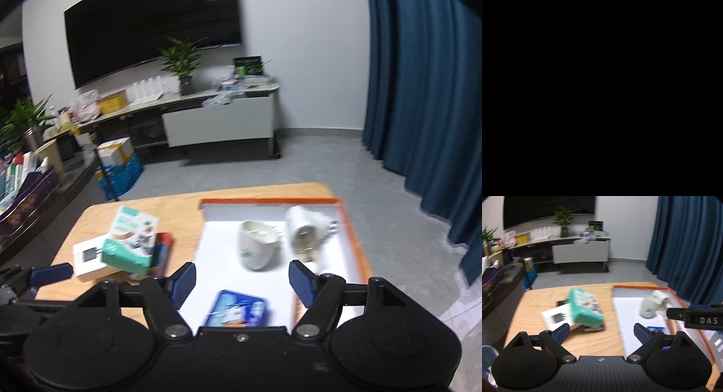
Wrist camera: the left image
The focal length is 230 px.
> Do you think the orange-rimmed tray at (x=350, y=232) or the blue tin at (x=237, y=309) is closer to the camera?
blue tin
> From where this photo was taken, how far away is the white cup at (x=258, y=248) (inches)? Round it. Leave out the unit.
11
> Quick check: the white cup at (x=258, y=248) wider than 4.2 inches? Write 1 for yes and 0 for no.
0
